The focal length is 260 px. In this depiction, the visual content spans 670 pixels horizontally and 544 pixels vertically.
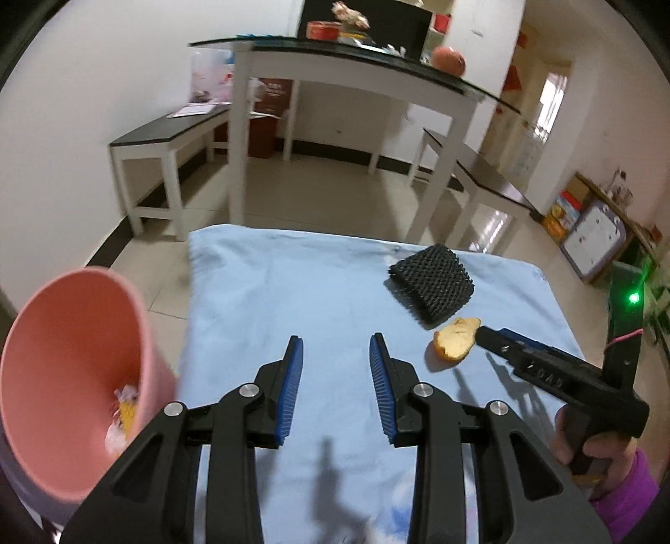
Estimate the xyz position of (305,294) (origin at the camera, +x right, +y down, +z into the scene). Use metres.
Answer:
(-0.030, 0.018, 0.250)

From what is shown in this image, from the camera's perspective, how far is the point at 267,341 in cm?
20.8

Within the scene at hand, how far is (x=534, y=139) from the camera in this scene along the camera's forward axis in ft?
6.823

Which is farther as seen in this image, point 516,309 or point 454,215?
point 454,215

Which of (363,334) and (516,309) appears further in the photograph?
(516,309)

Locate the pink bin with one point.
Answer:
(71, 368)

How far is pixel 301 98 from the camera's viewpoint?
1.431 metres

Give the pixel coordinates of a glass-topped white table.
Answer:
(356, 75)

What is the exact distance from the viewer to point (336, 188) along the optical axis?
4.809ft

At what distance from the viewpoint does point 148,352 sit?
0.139 m

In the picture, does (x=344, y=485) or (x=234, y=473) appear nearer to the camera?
(x=234, y=473)

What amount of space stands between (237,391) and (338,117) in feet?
6.116

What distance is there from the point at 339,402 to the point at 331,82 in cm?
66.1

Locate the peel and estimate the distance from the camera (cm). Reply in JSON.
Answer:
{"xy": [457, 337], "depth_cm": 22.9}

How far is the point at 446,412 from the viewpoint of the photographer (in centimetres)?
6.5

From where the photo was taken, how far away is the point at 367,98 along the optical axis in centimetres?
144.1

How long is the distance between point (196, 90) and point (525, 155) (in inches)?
133.95

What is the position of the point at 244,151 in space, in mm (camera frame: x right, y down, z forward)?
(-267, -364, 655)

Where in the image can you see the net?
[431, 287]

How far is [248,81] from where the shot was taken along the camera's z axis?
49.4 centimetres

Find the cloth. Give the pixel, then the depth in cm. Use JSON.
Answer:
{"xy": [293, 293], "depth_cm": 24.8}

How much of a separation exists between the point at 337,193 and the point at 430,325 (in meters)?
1.276
